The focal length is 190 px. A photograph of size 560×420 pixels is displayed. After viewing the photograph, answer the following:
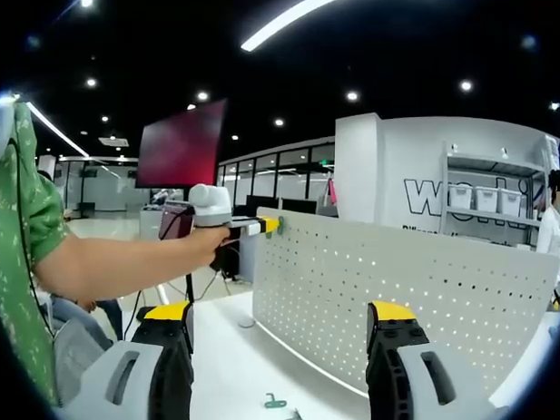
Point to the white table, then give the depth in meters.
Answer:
(231, 355), 0.375 meters

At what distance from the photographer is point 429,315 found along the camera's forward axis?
0.629ft

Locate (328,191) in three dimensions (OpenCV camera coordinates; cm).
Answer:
(71.7, -27.3, 279.6)

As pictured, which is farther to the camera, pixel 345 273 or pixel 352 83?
pixel 352 83

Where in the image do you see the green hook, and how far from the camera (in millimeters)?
[280,225], 459 millimeters

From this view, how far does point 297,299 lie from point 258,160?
17.163 ft

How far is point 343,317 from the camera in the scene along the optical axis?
0.31 meters

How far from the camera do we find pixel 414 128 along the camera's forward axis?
6.852ft

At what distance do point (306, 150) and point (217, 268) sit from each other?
3176 millimetres

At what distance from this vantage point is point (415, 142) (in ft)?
6.89

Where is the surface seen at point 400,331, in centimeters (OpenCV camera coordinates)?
(5.5, 5.5, 6.1)

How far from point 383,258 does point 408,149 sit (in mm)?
2706

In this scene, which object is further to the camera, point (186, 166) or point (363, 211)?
point (363, 211)

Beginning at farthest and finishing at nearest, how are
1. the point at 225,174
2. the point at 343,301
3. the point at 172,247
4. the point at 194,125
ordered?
1. the point at 225,174
2. the point at 194,125
3. the point at 343,301
4. the point at 172,247

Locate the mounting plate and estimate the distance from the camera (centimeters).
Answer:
[395, 291], 24.6 centimeters

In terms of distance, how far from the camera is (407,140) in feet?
7.20

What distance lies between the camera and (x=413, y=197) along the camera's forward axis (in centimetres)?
215.0

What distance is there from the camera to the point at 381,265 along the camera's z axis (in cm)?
27.0

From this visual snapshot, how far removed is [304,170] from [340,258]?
410.5 centimetres

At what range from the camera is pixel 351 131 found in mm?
2590
